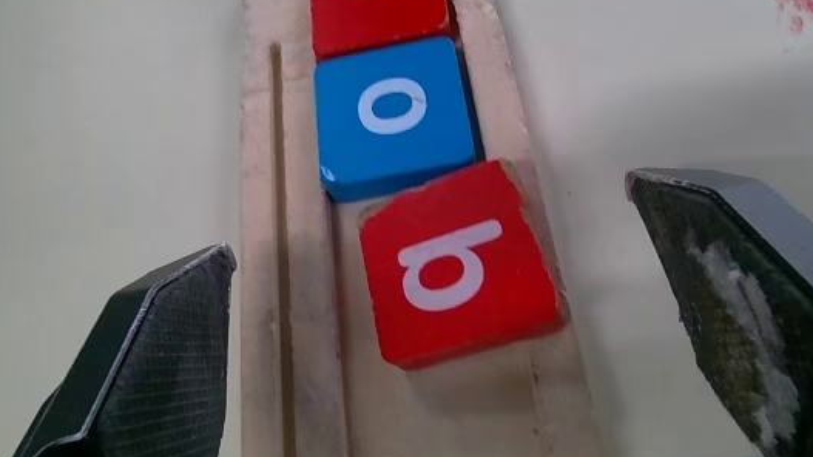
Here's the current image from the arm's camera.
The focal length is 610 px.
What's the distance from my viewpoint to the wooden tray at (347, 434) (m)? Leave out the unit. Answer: 0.100
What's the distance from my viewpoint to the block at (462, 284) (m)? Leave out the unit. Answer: 0.100
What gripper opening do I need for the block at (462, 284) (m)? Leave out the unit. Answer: 0.029
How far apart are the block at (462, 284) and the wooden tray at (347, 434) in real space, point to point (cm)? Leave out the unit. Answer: 3.1
